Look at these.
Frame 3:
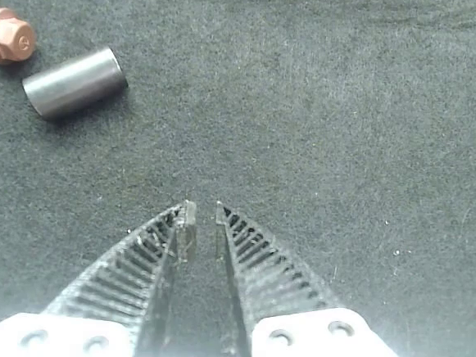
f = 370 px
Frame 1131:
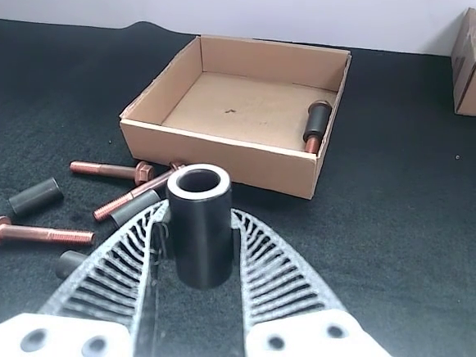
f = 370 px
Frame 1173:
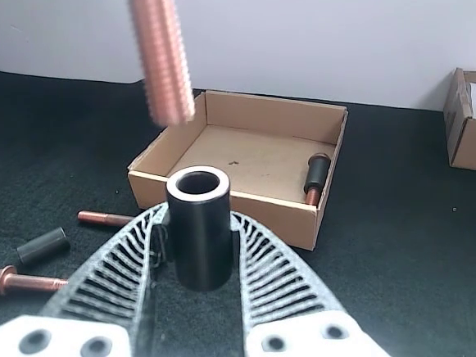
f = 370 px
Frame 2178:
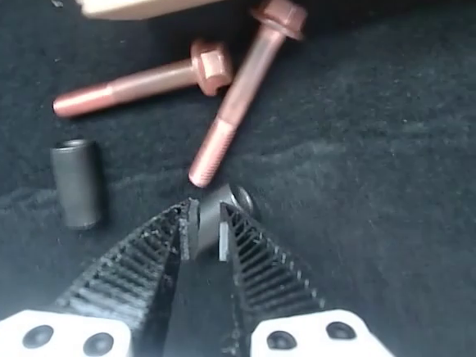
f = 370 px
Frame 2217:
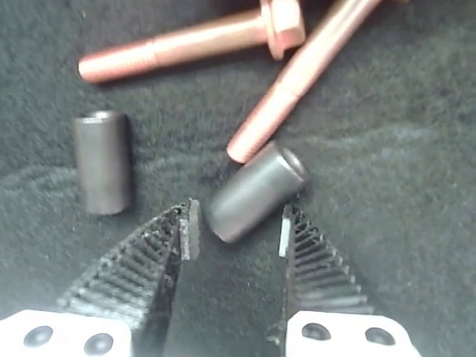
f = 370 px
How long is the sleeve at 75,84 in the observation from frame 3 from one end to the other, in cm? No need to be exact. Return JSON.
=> {"answer_cm": 4}
